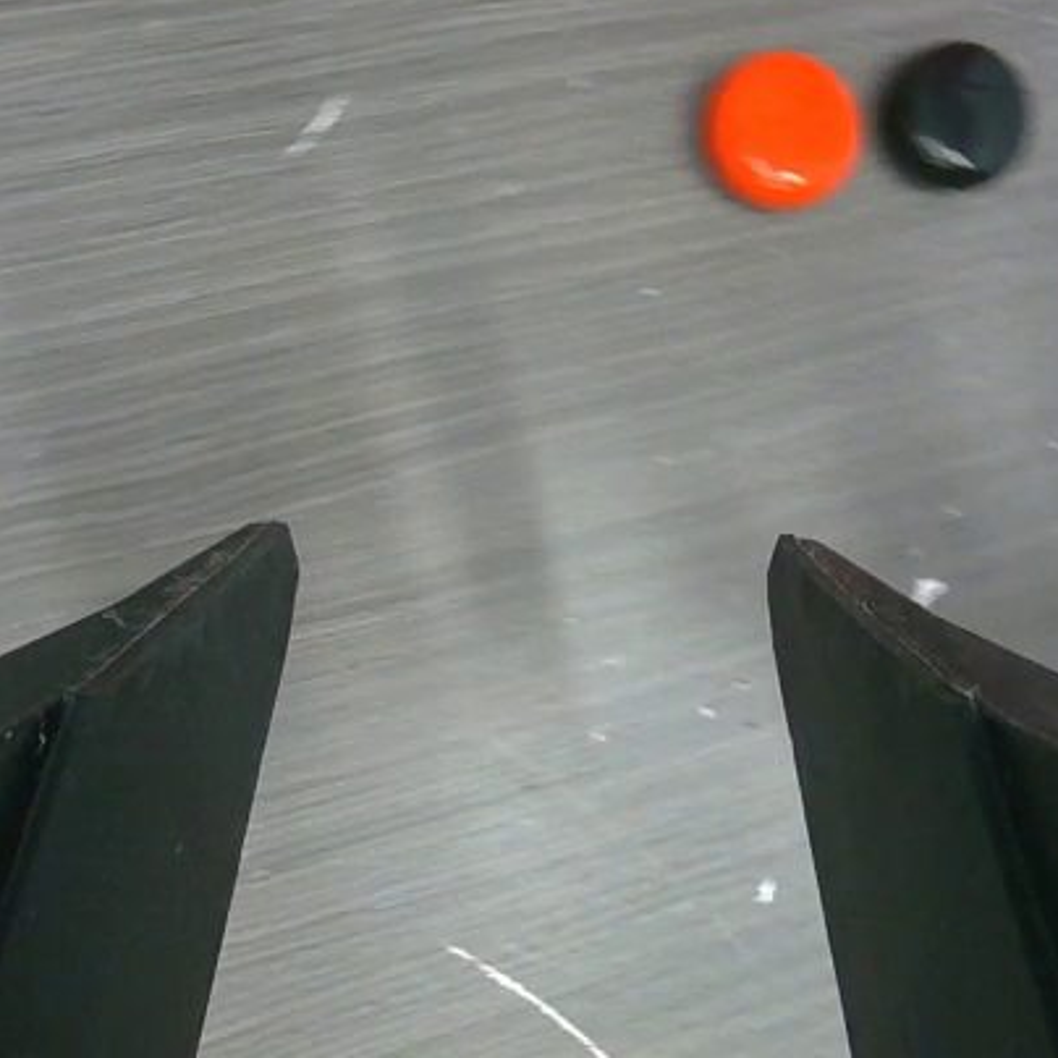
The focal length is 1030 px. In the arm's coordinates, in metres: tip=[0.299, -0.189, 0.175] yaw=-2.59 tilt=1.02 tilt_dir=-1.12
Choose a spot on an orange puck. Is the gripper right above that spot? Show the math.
Orange puck: pixel (784, 129)
Going straight down, the gripper lands at: (441, 560)
Gap right in the picture: about 0.099 m
Gap up in the picture: about 0.132 m
Picture right, in the arm's axes = (cos(yaw), sin(yaw)) = (cos(-2.59), sin(-2.59)) = (-0.852, -0.524)
Picture up, in the arm's axes = (-sin(yaw), cos(yaw)) = (0.524, -0.852)
Move = gap right * picture right + gap up * picture up = 0.099 * (-0.852, -0.524) + 0.132 * (0.524, -0.852) = (-0.015, -0.164) m
Target = tip + move = (0.299, -0.189) + (-0.015, -0.164) = (0.284, -0.353) m
Distance to move = sqrt((-0.015)^2 + (-0.164)^2) = 0.165 m
Lined up (within 0.02 m)? 0.165 >= 0.02, so no
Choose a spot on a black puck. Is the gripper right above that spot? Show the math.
Black puck: pixel (951, 108)
Going straight down, the gripper lands at: (441, 560)
Gap right in the picture: about 0.157 m
Gap up in the picture: about 0.144 m
Picture right, in the arm's axes = (cos(yaw), sin(yaw)) = (cos(-2.59), sin(-2.59)) = (-0.852, -0.524)
Picture up, in the arm's axes = (-sin(yaw), cos(yaw)) = (0.524, -0.852)
Move = gap right * picture right + gap up * picture up = 0.157 * (-0.852, -0.524) + 0.144 * (0.524, -0.852) = (-0.058, -0.205) m
Target = tip + move = (0.299, -0.189) + (-0.058, -0.205) = (0.241, -0.394) m
Distance to move = sqrt((-0.058)^2 + (-0.205)^2) = 0.213 m
Lined up (within 0.02 m)? 0.213 >= 0.02, so no
